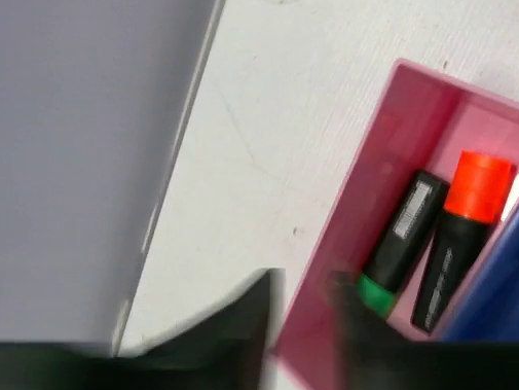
Could you estimate how far the orange-capped highlighter @ (481, 185) is from the camera?
A: 30.3 centimetres
B: 13.6 centimetres
C: 20.3 centimetres
D: 9.1 centimetres
C
Exercise: find the lateral displacement from the fingertips to the orange-capped highlighter @ (481, 185).
A: left by 8.7 centimetres
B: right by 8.7 centimetres
B
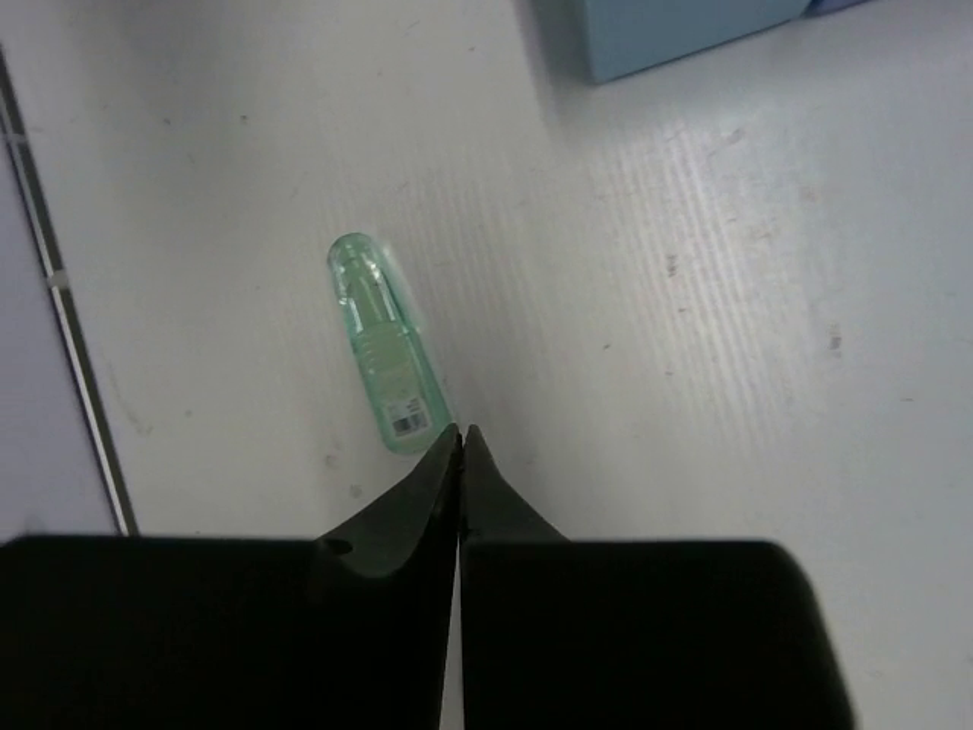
Could you estimate how far the green-capped highlighter @ (403, 391) is from the camera?
A: 13.4 centimetres
B: 22.2 centimetres
C: 8.0 centimetres
D: 4.8 centimetres
B
Exercise: find the lateral displacement from the fingertips to the green-capped highlighter @ (403, 391).
A: right by 2.5 centimetres
B: left by 2.5 centimetres
B
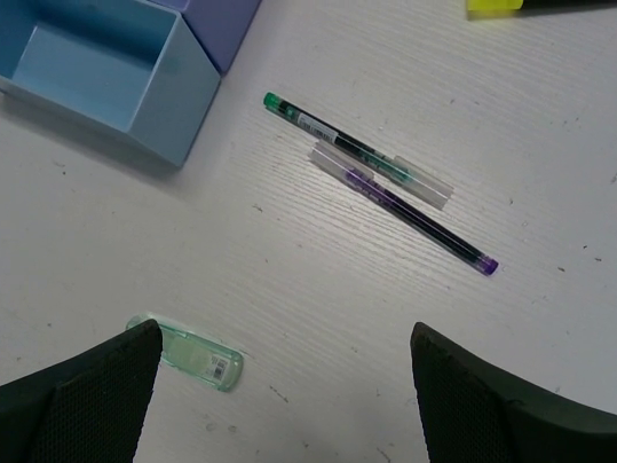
Could you estimate how far the light blue tray @ (121, 63) is from the camera?
A: 32.8 centimetres
B: 18.2 centimetres
C: 58.8 centimetres
A
Exercise: find the lateral displacement from the fingertips to the light blue tray @ (121, 63).
A: right by 12.9 centimetres
B: left by 12.9 centimetres
B
